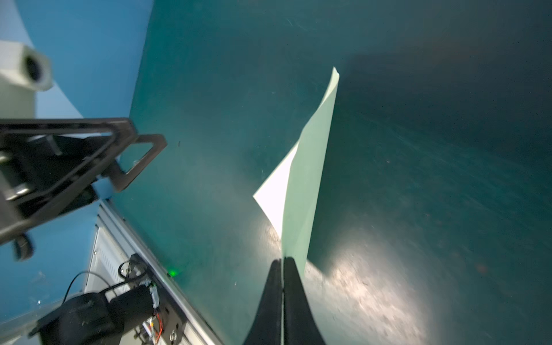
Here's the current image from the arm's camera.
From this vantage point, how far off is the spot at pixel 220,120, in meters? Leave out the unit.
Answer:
0.328
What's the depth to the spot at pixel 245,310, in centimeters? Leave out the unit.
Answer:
29.3
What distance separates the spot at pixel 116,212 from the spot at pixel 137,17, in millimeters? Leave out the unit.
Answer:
452
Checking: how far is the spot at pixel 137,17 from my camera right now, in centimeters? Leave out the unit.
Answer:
44.3
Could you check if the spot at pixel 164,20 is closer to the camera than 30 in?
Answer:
Yes
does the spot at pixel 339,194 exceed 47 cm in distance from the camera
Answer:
No
